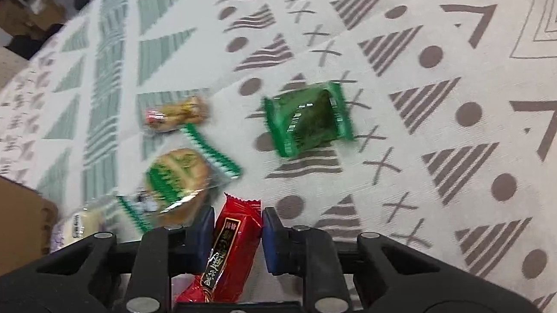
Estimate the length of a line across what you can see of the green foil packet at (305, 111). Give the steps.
Real size ≈ 3.5 cm
Edge pixels: (299, 89), (316, 147)
Apparent size = √((316 - 299)² + (147 - 89)²) = 60 px
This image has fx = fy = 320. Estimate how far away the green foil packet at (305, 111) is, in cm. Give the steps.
Distance from the camera = focal length · real size / apparent size = 320 · 3.5 / 60 = 18.7 cm
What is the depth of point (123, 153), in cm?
27.1
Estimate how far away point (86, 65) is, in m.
0.390
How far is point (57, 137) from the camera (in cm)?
35.4
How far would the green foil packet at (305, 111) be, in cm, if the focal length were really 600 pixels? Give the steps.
Distance from the camera = focal length · real size / apparent size = 600 · 3.5 / 60 = 35.0 cm
